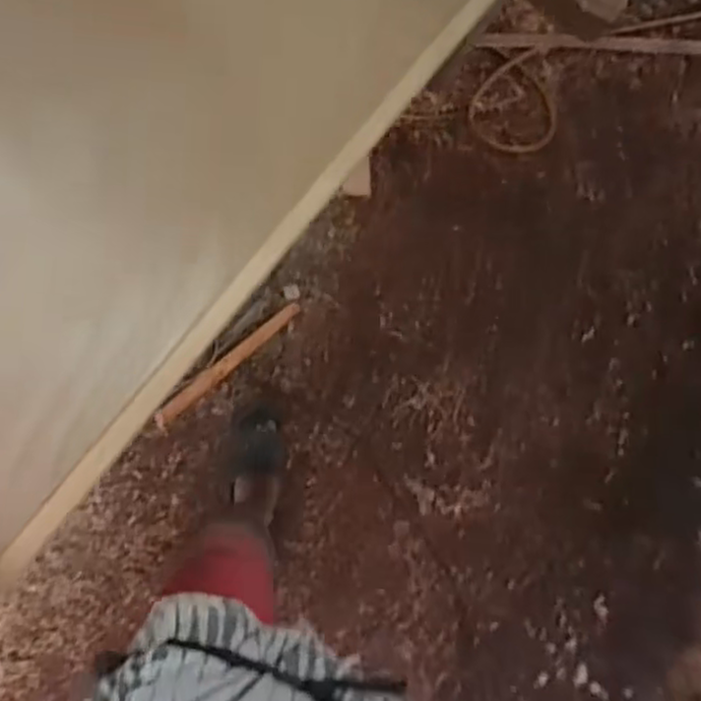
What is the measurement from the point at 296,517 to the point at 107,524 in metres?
0.375

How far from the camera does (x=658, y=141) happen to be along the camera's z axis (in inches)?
71.37

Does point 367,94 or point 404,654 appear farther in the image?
point 404,654

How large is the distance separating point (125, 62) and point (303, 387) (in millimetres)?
967

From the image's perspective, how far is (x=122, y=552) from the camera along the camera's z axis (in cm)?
138.8

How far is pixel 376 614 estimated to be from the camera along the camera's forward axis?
148.0 centimetres

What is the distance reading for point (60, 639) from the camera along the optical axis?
4.397 ft

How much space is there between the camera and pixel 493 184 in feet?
5.649

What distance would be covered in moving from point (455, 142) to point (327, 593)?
104.1 cm

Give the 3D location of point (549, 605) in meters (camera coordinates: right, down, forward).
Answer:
(0.373, 0.490, 1.565)

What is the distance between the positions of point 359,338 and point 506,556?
520mm

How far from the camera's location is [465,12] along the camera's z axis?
0.754m

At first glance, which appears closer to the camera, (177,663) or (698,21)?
(177,663)

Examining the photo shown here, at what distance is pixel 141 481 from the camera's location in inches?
55.45

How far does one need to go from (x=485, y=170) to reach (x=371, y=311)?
0.461 m

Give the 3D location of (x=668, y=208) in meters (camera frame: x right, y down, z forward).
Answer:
(0.723, -0.345, 1.779)

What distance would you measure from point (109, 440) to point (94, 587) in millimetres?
881

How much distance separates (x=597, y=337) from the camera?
65.92 inches

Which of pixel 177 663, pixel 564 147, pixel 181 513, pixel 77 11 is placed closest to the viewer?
pixel 177 663

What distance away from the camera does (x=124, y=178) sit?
2.191 ft

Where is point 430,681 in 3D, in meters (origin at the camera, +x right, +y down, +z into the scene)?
(0.134, 0.616, 1.485)

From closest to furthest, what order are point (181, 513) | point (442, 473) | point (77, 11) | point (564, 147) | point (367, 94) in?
point (77, 11), point (367, 94), point (181, 513), point (442, 473), point (564, 147)

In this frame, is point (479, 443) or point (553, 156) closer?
point (479, 443)
